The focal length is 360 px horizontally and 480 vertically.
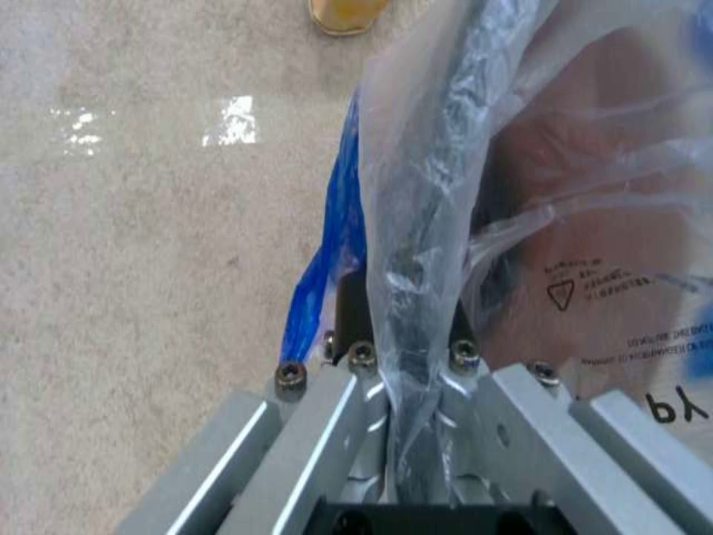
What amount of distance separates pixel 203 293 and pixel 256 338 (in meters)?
0.076

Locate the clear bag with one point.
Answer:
[438,186]

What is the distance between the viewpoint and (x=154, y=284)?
433 mm

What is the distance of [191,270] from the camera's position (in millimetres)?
438

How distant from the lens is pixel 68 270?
422 millimetres

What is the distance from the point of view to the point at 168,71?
43.5cm

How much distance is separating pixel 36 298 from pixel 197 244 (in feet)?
0.621

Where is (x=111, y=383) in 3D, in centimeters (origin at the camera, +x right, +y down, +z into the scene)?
(-29.4, 10.8, 42.8)

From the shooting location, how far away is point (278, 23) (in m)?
0.447

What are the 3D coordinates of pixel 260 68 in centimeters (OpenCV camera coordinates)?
(-11.9, -18.2, 44.8)

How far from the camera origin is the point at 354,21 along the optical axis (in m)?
0.431

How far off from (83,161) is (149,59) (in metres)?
0.120

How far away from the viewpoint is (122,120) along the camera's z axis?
1.407ft

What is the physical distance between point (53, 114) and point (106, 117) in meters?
0.058

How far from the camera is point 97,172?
42.6 centimetres
